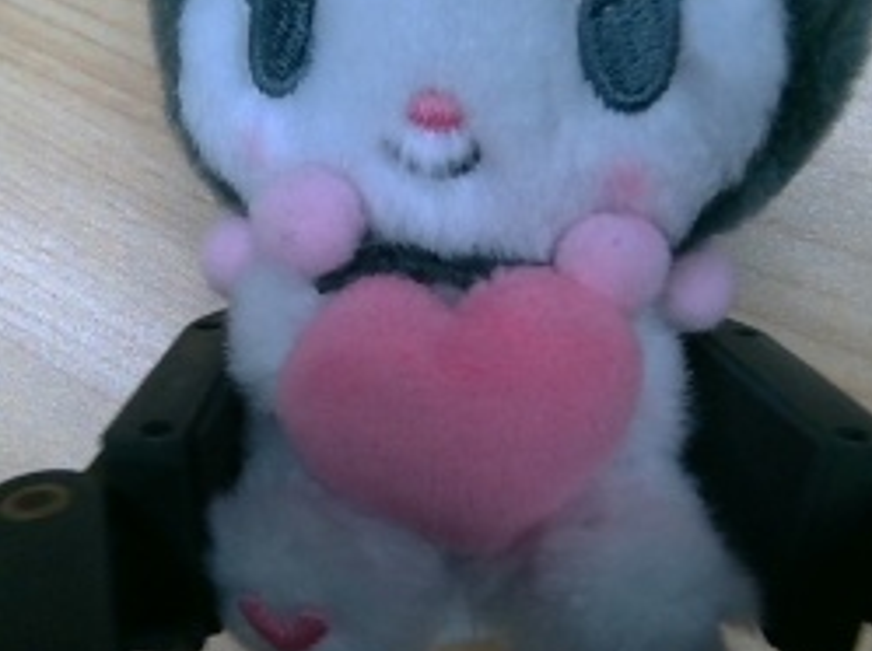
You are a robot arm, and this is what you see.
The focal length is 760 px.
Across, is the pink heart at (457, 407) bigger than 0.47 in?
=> yes
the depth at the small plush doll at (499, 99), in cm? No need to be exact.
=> 6 cm
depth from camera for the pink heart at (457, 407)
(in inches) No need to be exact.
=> 2 in
